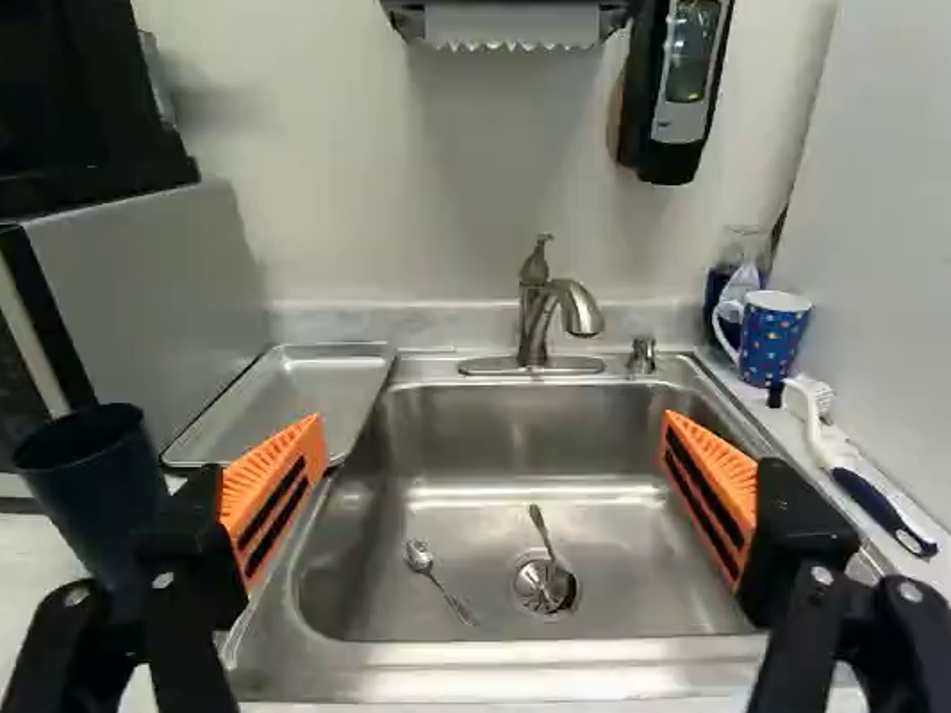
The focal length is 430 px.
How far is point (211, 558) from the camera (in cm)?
11.2
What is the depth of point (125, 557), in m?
0.363
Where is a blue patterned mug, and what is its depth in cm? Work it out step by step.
Location: (777, 318)
Edge pixels: (740, 377), (769, 290)
Span in pixels = √((769 - 740)² + (377 - 290)²) = 92 px
Actual span ≈ 14.7 cm
Depth = focal length × actual span / span in pixels = 430 × 14.7 / 92 = 68.7 cm
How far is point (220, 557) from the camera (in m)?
0.114
